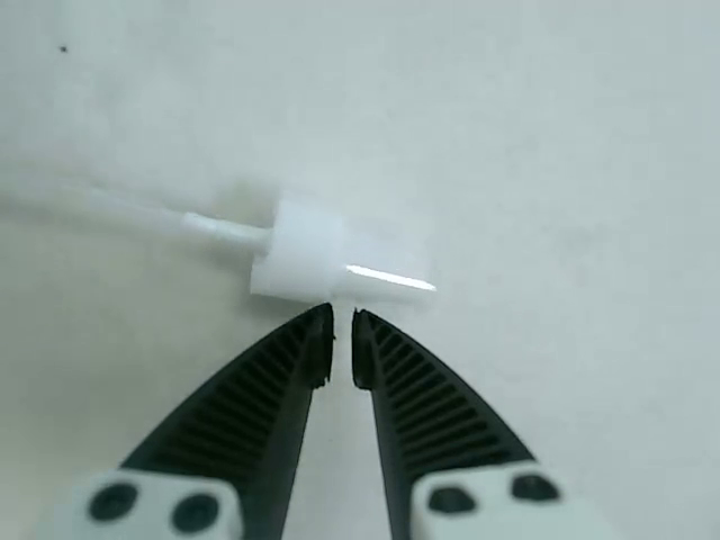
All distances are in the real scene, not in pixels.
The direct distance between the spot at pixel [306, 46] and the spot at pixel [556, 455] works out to 0.139 m.
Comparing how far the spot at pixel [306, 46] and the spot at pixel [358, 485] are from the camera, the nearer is the spot at pixel [306, 46].
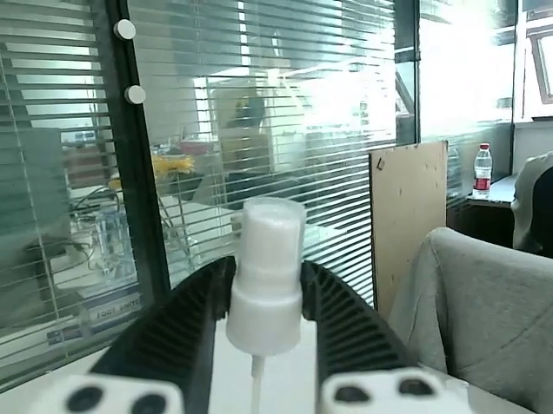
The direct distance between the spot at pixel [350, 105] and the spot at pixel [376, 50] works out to 0.199 m.
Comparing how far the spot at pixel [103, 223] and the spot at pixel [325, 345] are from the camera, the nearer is the spot at pixel [325, 345].
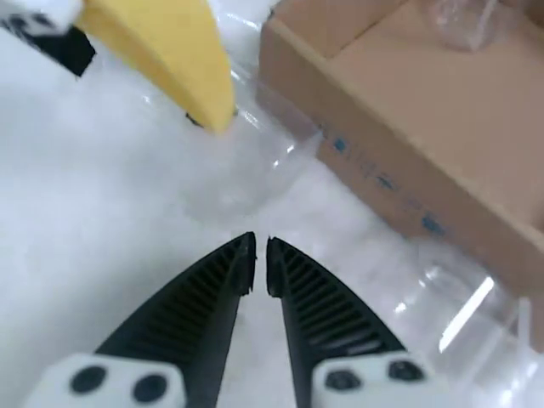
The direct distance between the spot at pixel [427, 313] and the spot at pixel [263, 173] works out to 0.091 m.
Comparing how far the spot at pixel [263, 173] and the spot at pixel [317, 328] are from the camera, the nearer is the spot at pixel [317, 328].
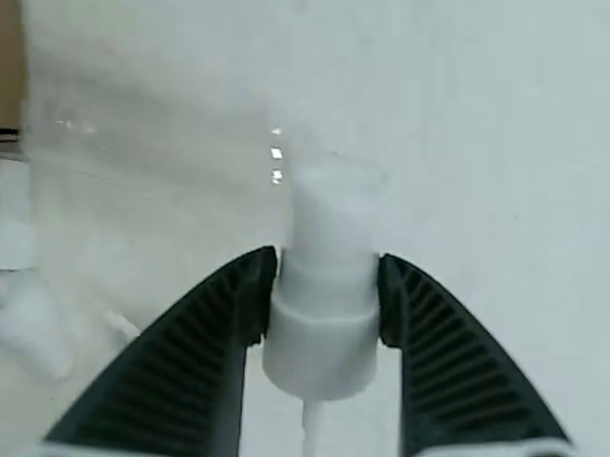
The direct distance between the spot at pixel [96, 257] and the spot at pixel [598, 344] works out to 0.207 m.
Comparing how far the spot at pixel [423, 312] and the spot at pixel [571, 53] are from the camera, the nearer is the spot at pixel [423, 312].
